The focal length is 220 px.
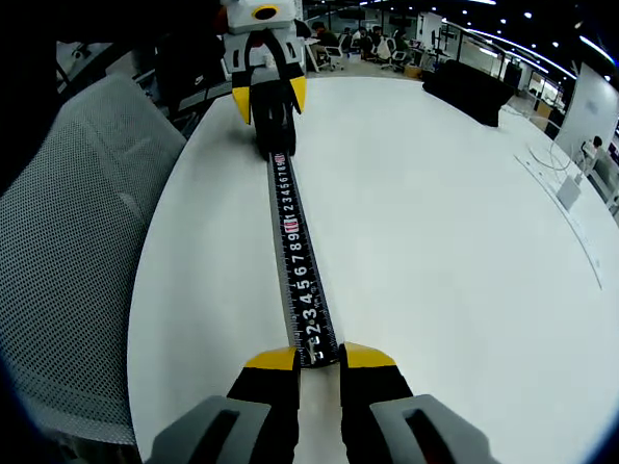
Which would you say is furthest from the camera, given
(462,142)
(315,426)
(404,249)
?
(462,142)

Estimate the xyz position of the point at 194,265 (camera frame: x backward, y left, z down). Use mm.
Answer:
(-166, 97, 27)

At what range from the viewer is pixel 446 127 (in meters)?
0.30

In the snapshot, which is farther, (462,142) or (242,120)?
(242,120)

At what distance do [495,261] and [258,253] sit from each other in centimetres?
20.8

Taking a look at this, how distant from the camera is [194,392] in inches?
4.07

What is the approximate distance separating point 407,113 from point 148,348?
47.7cm

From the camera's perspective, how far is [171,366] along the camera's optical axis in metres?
0.11

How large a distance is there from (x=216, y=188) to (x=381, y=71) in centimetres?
470.2

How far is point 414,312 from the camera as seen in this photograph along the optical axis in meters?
0.13

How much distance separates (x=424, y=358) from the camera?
0.11 metres

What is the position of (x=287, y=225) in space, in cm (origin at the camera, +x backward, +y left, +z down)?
(-17.4, 1.7, -0.5)

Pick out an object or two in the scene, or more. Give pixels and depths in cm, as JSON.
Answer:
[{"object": "blade", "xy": [292, 258], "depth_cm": 15.4}, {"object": "case", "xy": [275, 124], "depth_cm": 21.6}]

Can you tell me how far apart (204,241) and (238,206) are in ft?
0.16

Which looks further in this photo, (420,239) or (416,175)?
(416,175)

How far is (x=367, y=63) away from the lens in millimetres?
3645

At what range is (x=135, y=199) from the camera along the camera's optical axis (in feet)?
0.72

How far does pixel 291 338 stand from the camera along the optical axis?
0.13 m
